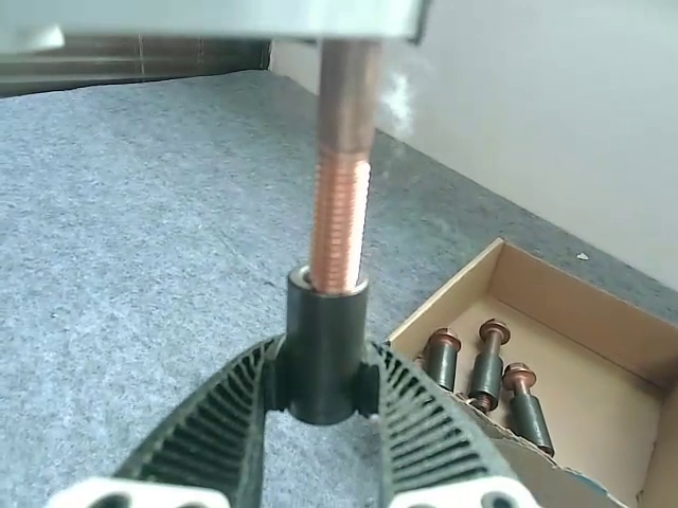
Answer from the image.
farther from camera: the point at x=598, y=42 than the point at x=241, y=439? Reply YES or NO.
YES

What's the distance from my viewpoint to the sleeve @ x=323, y=336? Answer in a sentence.
The camera's distance to the sleeve @ x=323, y=336 comes out to 4.0 in.

What's the distance to the point at x=635, y=204 from the camera position? Answer in a sentence.
The camera sees the point at x=635, y=204 at a depth of 16.9 in.

quick q: the point at x=536, y=413 farther from cam than the point at x=210, y=111? Reply YES or NO.
NO

The point at x=394, y=180 nearer to the lens than the point at x=314, y=420? Reply YES or NO.
NO

How far does the sleeve @ x=323, y=336 sit from the point at x=635, y=204? Answer in a sentence.
In the real scene, the point at x=635, y=204 and the sleeve @ x=323, y=336 are separated by 16.6 in, point to point.

